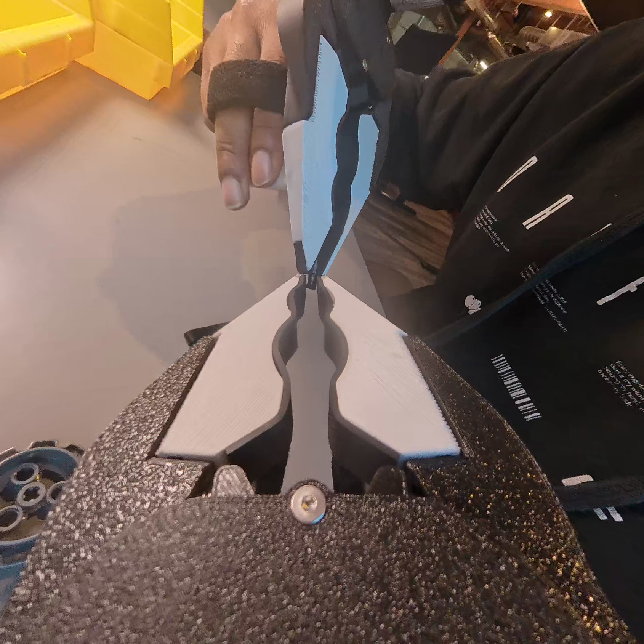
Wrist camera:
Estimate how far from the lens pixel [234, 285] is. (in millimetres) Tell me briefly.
The distance from the camera to pixel [234, 285] is 248 mm.
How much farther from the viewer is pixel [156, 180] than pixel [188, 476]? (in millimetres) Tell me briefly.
In this image, pixel [156, 180] is behind pixel [188, 476] by roughly 214 mm.
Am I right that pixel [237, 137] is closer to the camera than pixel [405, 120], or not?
yes
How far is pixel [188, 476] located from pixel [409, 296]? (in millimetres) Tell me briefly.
Taking depth into account, pixel [188, 476] and pixel [409, 296] are 332 mm apart.
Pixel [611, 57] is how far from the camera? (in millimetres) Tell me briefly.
Pixel [611, 57] lies at roughly 237 mm from the camera.
